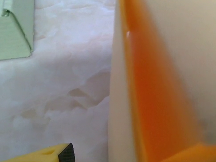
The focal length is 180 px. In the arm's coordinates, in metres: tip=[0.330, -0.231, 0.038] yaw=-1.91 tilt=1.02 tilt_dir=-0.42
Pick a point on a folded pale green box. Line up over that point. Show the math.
Folded pale green box: pixel (8, 21)
Spot straight below the gripper: (121, 161)
Error right in the picture ≈ -0.084 m
Error up in the picture ≈ 0.081 m
Picture right, in the arm's axes = (cos(yaw), sin(yaw)) = (cos(-1.91), sin(-1.91)) = (-0.333, -0.943)
Picture up, in the arm's axes = (-sin(yaw), cos(yaw)) = (0.943, -0.333)
Move = error right × picture right + error up × picture up = -0.084 × (-0.333, -0.943) + 0.081 × (0.943, -0.333) = (0.104, 0.052) m
Target = tip + move = (0.330, -0.231) + (0.104, 0.052) = (0.434, -0.179) m
Distance to move = √(0.104² + 0.052²) = 0.116 m
Lined up before moving (within 0.02 m)? 0.116 ≥ 0.02, so no
